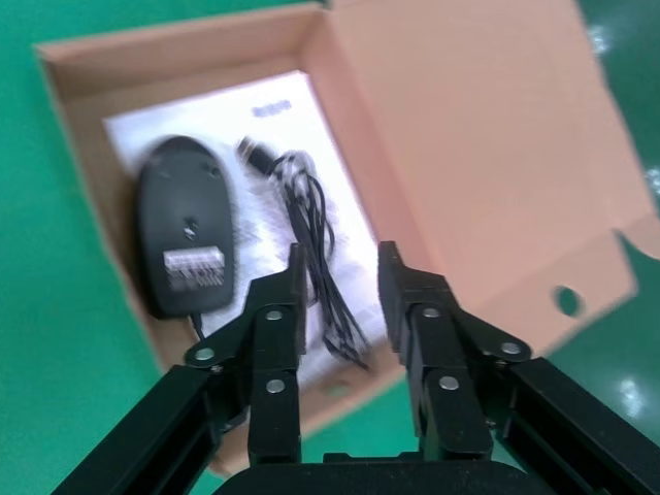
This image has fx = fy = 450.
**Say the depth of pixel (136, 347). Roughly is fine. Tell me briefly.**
Looks like 0.27 metres.

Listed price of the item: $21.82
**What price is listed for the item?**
$21.82

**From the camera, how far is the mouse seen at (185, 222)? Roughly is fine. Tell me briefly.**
It's 0.27 metres away.

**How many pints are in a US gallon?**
8 pints

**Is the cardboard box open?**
Yes, it's open.

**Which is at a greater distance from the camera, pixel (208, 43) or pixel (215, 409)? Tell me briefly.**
The farther one is pixel (208, 43).

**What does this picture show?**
A black two-fingered gripper is held over an open cardboard box containing a black computer mouse, its bundled cable and a white printed sheet.

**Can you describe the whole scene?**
An open cardboard box sits on a shiny green surface, with its lid folded back to the right. Inside, a black mouse lies upside down beside a bundled black cable, both on top of a white sheet of paper. The two black jaws of a gripper reach in from the bottom of the view.

